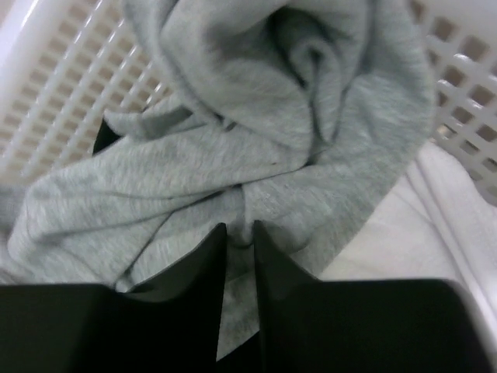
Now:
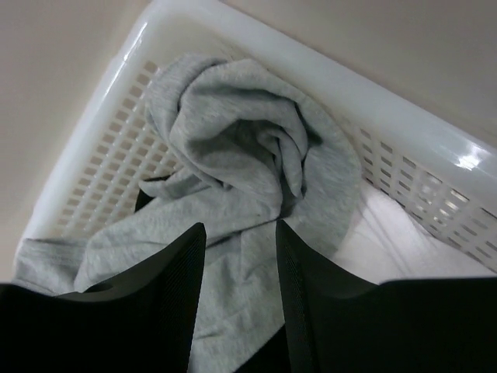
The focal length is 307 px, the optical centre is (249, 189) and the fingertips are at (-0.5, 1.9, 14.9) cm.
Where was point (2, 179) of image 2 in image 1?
out of view
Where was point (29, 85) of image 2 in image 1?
out of view
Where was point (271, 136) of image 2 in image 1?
[311, 50]
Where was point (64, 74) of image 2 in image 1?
out of view
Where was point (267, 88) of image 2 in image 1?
out of view
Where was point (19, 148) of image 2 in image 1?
out of view
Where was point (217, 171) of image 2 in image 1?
[232, 94]
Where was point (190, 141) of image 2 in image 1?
[212, 29]
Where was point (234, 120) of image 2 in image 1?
[282, 4]
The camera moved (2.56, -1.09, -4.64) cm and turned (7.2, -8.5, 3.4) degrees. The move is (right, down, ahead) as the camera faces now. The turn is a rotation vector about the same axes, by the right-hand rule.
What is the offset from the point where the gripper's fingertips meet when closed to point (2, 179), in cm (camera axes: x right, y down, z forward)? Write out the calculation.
Same point in image 1: out of view, so can't triangulate
Estimated depth ≈ 20.8 cm
Right of the camera ≈ -17.0 cm
Down from the camera ≈ -0.7 cm
Offset = (right, down, depth) - fingertips = (-17.0, -0.7, 20.8) - (-0.5, 1.9, 14.9) = (-16.5, -2.6, 5.9) cm
Would the fingertips close on that exact spot? no
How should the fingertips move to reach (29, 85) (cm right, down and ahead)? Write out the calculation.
Same point in image 1: out of view, so can't triangulate
Estimated depth ≈ 18.2 cm
Right of the camera ≈ -13.3 cm
Down from the camera ≈ -6.3 cm
Offset = (right, down, depth) - fingertips = (-13.3, -6.3, 18.2) - (-0.5, 1.9, 14.9) = (-12.8, -8.2, 3.3) cm
Would the fingertips close on that exact spot? no
